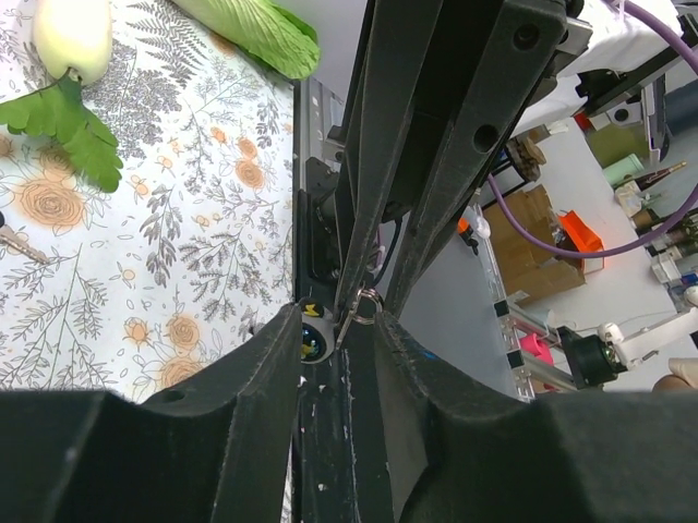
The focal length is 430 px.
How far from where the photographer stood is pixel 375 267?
1.979 ft

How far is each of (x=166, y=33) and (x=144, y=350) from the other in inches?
15.44

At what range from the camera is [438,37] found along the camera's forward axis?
0.494 feet

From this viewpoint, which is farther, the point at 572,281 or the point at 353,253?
the point at 572,281

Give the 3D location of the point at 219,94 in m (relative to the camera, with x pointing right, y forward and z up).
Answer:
(-0.151, 0.531, 0.214)

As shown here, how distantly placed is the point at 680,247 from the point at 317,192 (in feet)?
7.61

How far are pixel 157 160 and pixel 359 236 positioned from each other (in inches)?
13.09

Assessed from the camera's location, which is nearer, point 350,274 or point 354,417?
point 350,274

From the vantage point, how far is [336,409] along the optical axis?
44.2cm

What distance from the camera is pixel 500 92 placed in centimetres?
14.2

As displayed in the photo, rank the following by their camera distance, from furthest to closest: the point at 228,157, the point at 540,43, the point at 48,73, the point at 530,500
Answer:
the point at 228,157 → the point at 48,73 → the point at 540,43 → the point at 530,500

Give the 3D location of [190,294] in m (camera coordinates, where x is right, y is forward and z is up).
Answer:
(-0.133, 0.379, -0.026)

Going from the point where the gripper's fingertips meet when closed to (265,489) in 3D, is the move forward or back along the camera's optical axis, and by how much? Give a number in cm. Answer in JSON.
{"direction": "back", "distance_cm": 7.2}

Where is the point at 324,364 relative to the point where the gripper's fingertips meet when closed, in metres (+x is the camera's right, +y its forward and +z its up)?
(-0.016, 0.309, -0.088)

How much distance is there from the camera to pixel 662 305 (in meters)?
1.99

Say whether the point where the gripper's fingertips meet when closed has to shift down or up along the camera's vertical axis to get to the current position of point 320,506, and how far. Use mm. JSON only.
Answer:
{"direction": "down", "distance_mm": 197}

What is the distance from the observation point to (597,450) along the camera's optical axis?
3.1 cm

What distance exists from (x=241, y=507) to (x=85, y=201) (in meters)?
0.35

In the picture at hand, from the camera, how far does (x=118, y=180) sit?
37.4 centimetres

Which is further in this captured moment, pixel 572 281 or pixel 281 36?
pixel 572 281

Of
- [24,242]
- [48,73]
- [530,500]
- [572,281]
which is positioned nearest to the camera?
[530,500]

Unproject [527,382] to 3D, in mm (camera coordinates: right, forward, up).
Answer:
(351, 799, -221)

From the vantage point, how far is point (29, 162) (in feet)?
1.07

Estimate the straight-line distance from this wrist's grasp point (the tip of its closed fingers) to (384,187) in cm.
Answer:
5.0

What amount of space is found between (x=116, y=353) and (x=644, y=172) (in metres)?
2.77

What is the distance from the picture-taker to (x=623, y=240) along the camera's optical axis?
7.205ft

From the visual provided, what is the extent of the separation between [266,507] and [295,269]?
1.352 feet
